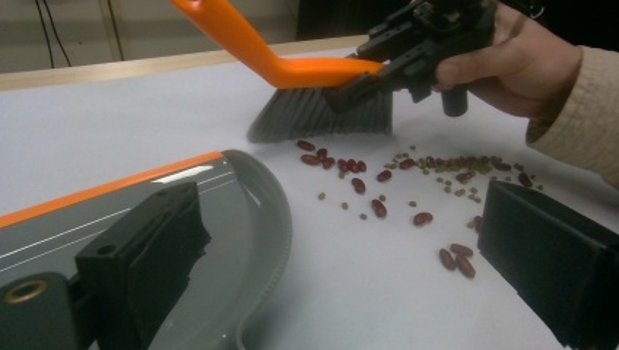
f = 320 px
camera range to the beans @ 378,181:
0.261 m
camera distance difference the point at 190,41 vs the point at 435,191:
1.181 m
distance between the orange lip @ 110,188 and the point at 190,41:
1.444 m
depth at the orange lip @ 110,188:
0.207 m
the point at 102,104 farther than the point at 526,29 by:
0.062 m
